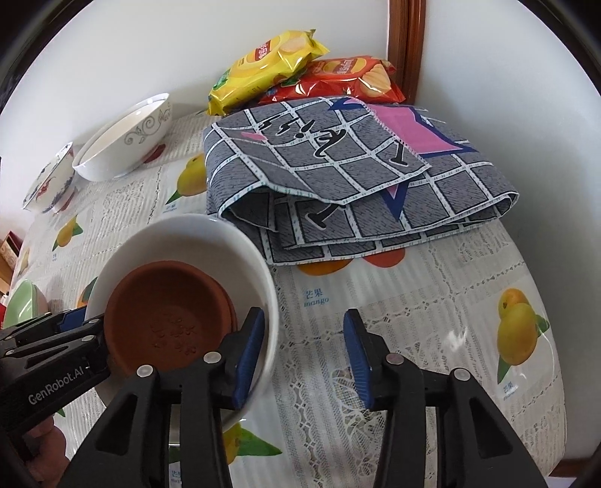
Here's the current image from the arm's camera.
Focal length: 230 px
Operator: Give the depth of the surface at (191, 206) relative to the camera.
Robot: 0.204 metres
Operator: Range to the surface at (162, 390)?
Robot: 0.060 metres
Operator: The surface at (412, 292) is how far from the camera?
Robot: 0.148 metres
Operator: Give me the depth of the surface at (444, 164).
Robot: 0.166 metres
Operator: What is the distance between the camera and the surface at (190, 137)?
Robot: 0.282 metres
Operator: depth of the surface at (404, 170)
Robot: 0.166 metres
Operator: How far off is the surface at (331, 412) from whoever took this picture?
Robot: 0.114 metres
